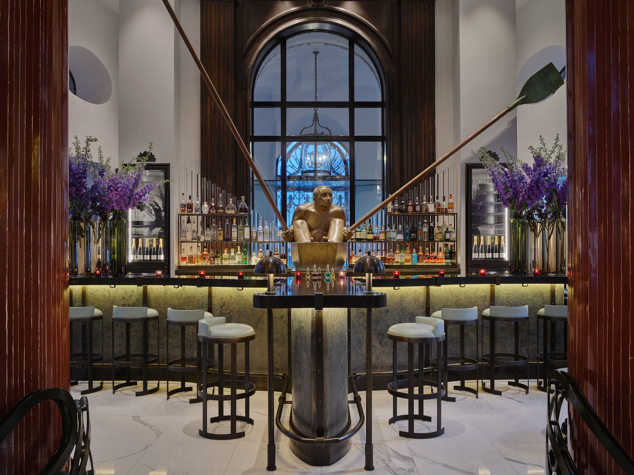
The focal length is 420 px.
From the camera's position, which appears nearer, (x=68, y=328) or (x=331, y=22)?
(x=68, y=328)

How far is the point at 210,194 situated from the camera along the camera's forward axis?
6.69 m

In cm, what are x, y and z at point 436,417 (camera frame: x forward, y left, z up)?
(342, -98, -147)

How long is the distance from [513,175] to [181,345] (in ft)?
13.6

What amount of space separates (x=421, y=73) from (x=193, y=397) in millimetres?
5879

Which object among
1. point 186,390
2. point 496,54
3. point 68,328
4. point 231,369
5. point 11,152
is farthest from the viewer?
point 496,54

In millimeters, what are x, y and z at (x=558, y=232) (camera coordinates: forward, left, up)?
(4795, -2764, 54)

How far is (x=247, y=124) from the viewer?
690 centimetres

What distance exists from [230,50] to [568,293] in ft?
21.1

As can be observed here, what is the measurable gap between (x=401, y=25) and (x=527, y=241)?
4261 millimetres

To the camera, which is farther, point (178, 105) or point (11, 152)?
point (178, 105)

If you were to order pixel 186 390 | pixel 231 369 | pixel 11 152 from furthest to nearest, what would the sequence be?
pixel 186 390, pixel 231 369, pixel 11 152

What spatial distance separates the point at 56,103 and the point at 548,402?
2.65 metres

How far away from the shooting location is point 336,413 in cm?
277

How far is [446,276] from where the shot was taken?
4.20m

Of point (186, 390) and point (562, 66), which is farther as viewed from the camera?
point (562, 66)

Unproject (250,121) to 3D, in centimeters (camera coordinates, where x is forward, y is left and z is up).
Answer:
(729, 115, 200)

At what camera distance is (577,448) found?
1.77 m

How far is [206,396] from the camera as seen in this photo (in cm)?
316

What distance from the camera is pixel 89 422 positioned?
5.41 feet

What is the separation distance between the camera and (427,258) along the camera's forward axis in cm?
646

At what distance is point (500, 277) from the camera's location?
4284 millimetres

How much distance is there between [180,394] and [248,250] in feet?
8.90
